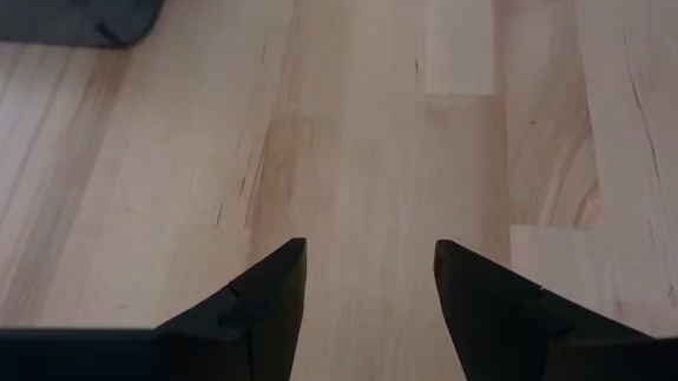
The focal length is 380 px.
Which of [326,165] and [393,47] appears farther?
[393,47]

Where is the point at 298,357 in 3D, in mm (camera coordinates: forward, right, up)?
(186, -20, -82)

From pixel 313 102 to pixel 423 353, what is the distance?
0.153 metres

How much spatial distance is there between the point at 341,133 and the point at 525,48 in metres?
0.123

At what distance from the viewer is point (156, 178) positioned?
0.228 meters

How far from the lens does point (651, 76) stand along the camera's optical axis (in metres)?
0.213

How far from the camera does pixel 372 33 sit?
9.69 inches

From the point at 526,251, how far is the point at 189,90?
0.221 m

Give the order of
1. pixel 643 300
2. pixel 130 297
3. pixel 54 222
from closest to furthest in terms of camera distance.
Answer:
pixel 643 300
pixel 130 297
pixel 54 222

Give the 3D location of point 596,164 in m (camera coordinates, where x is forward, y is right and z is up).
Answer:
(0.200, 0.137, 0.014)

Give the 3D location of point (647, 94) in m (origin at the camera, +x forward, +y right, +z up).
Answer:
(0.210, 0.172, 0.053)

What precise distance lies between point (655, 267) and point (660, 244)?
0.012 metres

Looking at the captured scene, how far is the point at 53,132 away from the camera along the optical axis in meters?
0.249

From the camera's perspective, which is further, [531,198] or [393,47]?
[393,47]

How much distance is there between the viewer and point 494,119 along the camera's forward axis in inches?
8.49

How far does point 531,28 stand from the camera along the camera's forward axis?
233 millimetres

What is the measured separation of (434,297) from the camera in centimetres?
18.8

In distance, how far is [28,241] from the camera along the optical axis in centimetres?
22.4

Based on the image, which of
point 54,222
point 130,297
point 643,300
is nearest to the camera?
point 643,300

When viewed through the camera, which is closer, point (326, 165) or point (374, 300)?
point (374, 300)

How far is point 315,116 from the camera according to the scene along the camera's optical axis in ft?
0.755

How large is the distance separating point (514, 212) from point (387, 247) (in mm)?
68

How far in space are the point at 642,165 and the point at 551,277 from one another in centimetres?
7.9
